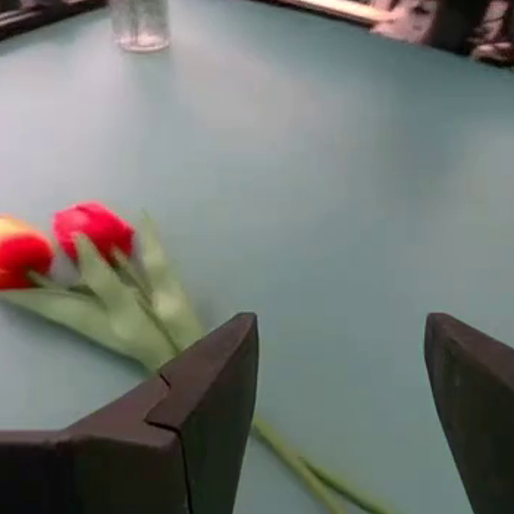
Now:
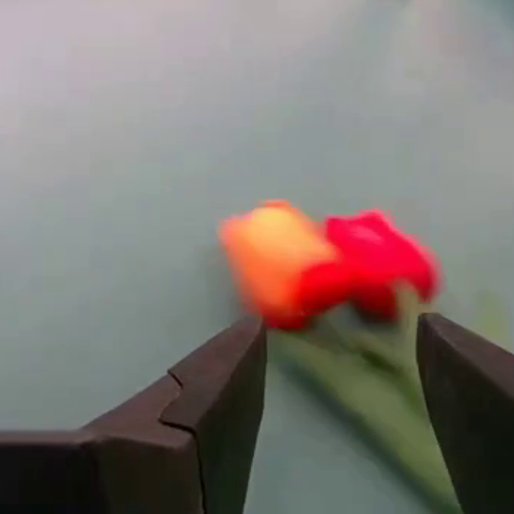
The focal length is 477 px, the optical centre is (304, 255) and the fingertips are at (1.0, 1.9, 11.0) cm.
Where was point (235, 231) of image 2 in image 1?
out of view
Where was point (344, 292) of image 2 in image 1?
[39, 251]
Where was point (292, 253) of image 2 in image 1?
out of view
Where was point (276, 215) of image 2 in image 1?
out of view
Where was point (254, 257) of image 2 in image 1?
out of view
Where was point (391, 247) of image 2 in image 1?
[94, 220]
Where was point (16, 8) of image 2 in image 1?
out of view
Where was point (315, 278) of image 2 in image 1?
[4, 249]
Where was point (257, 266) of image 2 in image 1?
out of view
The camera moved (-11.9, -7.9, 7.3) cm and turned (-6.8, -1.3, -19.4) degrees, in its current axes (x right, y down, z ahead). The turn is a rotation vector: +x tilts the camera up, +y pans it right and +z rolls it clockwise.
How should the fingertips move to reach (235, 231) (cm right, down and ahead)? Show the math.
In image 1: out of view, so can't triangulate
Estimated depth: about 15.1 cm
Right of the camera = (x - centre x) * depth / focal length = (235 - 304) * 15.1 / 477 = -2.2 cm
Down from the camera = (y - centre y) * depth / focal length = (231 - 255) * 15.1 / 477 = -0.8 cm
From the fingertips = (right, down, depth) - fingertips = (-2.2, -0.8, 15.1) - (1.0, 1.9, 11.0) = (-3.2, -2.7, 4.1) cm
Is that point where the fingertips would close? no
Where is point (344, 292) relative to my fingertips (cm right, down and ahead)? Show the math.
In image 1: (39, 251)
Lens distortion: small
With the camera's turn undone = (39, 251) rotated by (6.8, 1.3, 19.4) degrees = (74, 108)
Parallax in x = 74 - 344 = -270 px
Pixels from centre = 74 - 304 = -230 px
Depth = (focal length * move right - pixels from centre * move ahead) / parallax = (477 * (-11.9) - (-230) * 7.3) / (-270) = (-5676.3 - (-1679)) / (-270) = -3997.3 / (-270) = 14.8 cm
Right of the camera = (x - centre x) * depth / focal length = (344 - 304) * 14.8 / 477 = 1.2 cm
Down from the camera = (y - centre y) * depth / focal length = (292 - 255) * 14.8 / 477 = 1.1 cm
From the fingertips = (right, down, depth) - fingertips = (1.2, 1.1, 14.8) - (1.0, 1.9, 11.0) = (0.2, -0.8, 3.8) cm
Is that point where the fingertips would close? no
